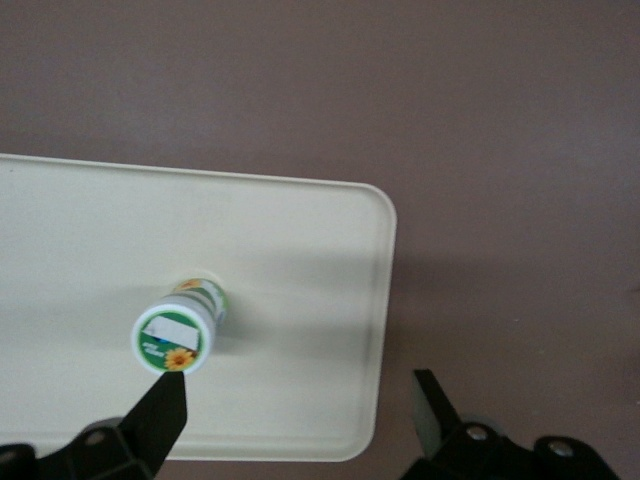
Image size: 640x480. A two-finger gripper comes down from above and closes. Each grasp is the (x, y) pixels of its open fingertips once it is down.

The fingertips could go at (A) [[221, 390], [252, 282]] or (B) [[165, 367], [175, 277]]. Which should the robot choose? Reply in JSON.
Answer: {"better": "B", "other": "slips"}

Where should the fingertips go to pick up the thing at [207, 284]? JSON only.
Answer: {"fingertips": [[140, 295], [225, 353]]}

